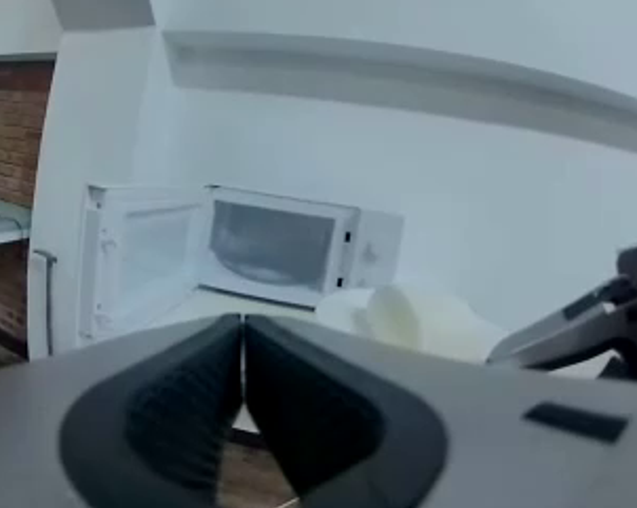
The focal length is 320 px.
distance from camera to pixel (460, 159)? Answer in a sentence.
Seen from the camera, pixel (460, 159) lies at a depth of 39.9 inches.
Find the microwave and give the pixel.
(281, 243)
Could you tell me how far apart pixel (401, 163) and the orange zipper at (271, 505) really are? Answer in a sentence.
I don't see an orange zipper.
